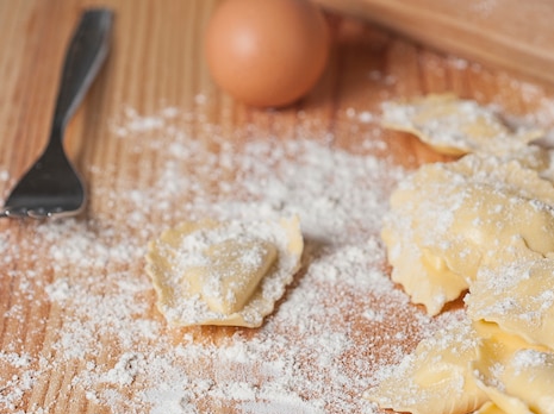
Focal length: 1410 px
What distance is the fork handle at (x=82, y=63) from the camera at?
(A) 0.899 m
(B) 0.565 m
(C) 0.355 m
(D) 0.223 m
B
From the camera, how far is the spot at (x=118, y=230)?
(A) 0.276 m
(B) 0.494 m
B
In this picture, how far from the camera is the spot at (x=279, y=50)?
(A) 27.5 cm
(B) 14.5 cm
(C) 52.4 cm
C
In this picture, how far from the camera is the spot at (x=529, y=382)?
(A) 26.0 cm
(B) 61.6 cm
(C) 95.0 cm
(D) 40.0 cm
D
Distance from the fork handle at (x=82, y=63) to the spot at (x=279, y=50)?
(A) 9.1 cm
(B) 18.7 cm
A
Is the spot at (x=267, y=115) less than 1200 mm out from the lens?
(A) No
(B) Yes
B
